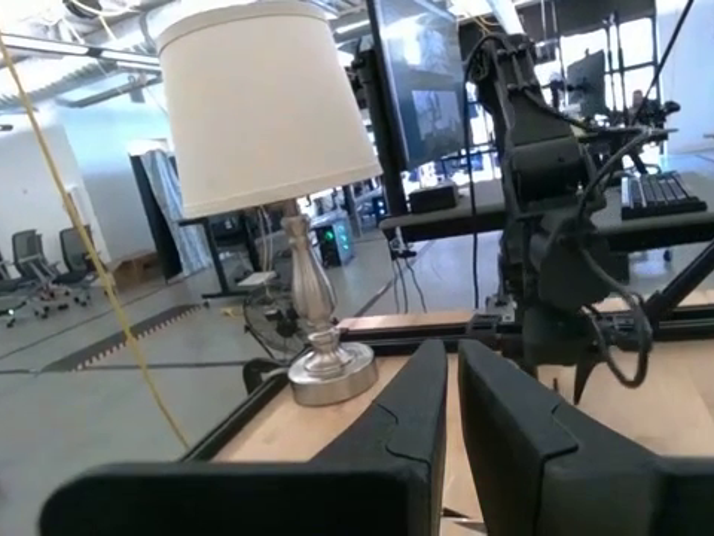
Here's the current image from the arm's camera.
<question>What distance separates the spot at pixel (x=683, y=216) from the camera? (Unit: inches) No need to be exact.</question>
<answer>Estimated at 39 inches.</answer>
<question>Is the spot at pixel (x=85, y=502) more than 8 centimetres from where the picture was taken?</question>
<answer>No.</answer>
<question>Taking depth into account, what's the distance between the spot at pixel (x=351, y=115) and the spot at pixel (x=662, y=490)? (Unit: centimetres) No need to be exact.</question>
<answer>Estimated: 60 centimetres.</answer>
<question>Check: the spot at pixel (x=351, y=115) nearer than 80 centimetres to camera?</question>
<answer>Yes.</answer>
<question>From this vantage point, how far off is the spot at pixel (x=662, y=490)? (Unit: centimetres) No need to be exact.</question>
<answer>About 3 centimetres from the camera.</answer>
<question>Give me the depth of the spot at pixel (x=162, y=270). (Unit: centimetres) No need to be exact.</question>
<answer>Close to 648 centimetres.</answer>
